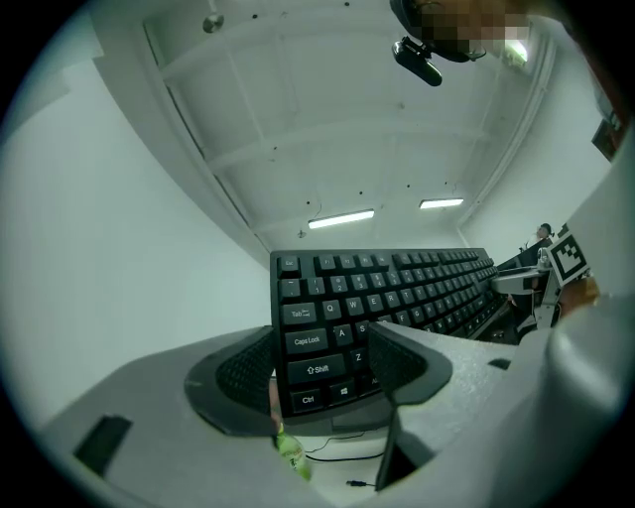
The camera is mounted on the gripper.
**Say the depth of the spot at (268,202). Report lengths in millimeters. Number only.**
2784

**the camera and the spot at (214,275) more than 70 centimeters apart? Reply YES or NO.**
YES.

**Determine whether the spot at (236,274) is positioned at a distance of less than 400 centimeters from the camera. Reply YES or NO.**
YES.

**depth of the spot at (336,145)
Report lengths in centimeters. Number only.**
202.5

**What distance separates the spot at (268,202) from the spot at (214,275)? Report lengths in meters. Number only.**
1.788

